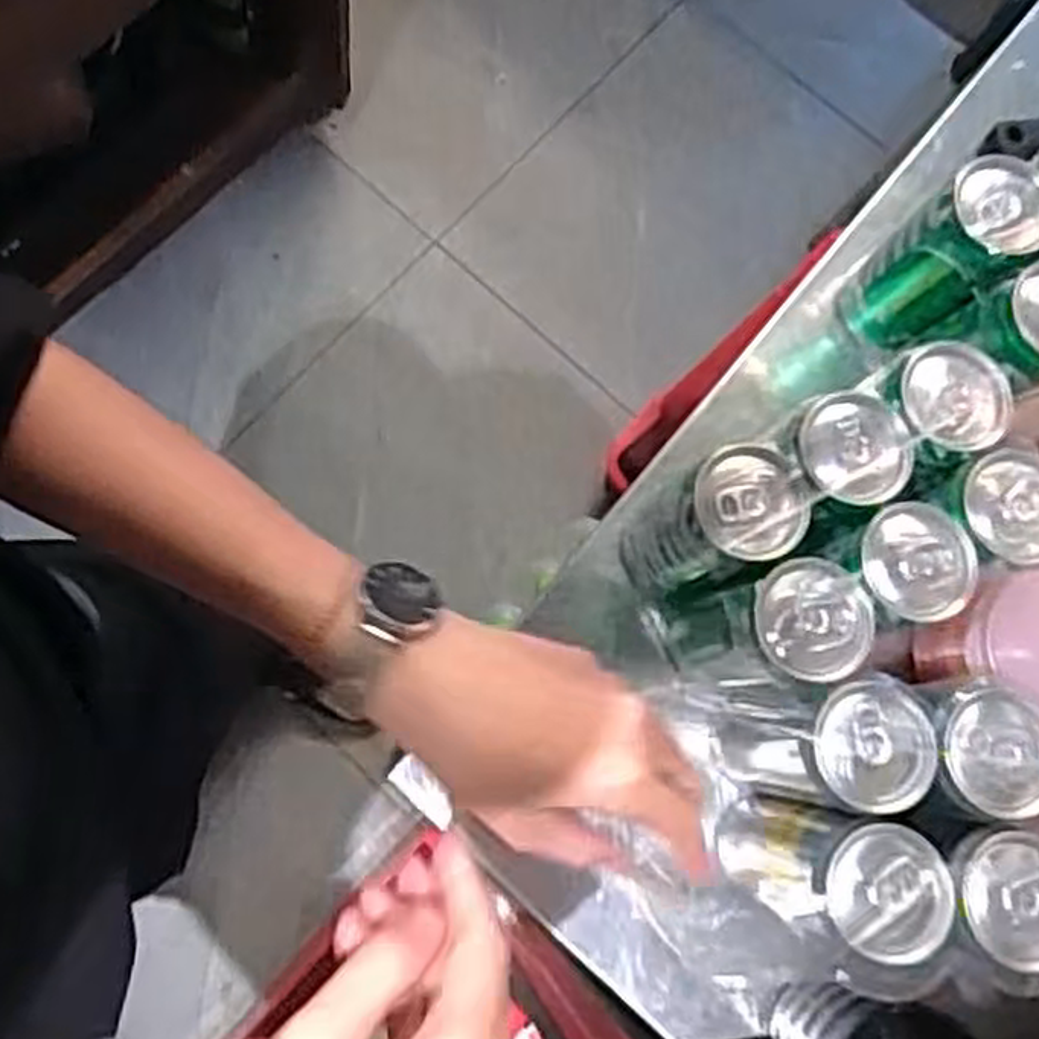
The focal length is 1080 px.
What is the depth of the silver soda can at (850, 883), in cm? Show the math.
Endpoints: (719, 815), (953, 932)
True size ≈ 12.4 cm
Apparent size = √((953 − 719)² + (932 − 815)²) = 262 px
Depth = focal length × true size ÷ apparent size = 1080 × 12.4 ÷ 262 = 51.1 cm
